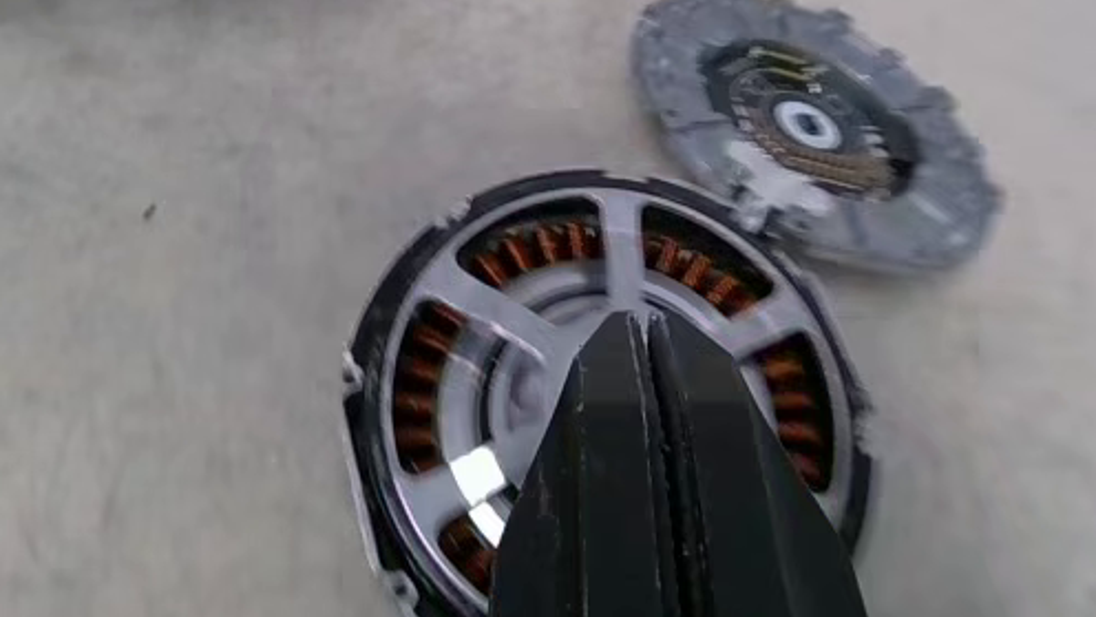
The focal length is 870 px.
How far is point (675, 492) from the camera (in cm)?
7.0
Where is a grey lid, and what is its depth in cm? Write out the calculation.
Pixel: (803, 120)
Edges: (645, 11), (975, 252)
Span in pixels = √((975 − 645)² + (252 − 11)²) = 409 px
Physical span ≈ 8.1 cm
Distance from the camera = focal length × physical span ÷ span in pixels = 870 × 8.1 ÷ 409 = 17.2 cm
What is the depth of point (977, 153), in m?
0.187
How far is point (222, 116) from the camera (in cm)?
16.6
